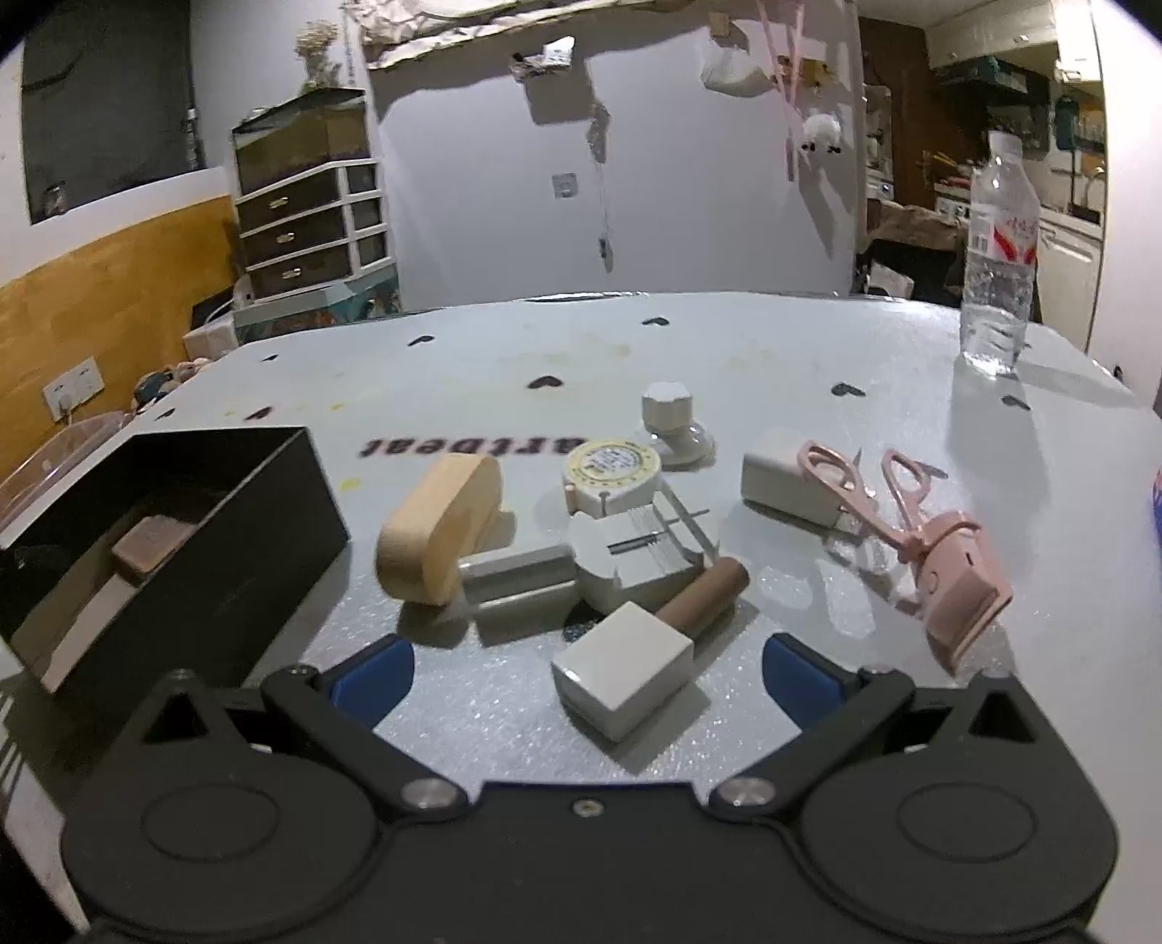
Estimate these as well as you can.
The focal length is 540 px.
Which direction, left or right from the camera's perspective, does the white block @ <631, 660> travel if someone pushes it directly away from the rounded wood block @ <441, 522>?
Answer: Right.
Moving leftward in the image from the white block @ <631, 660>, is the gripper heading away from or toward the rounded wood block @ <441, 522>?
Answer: Toward.
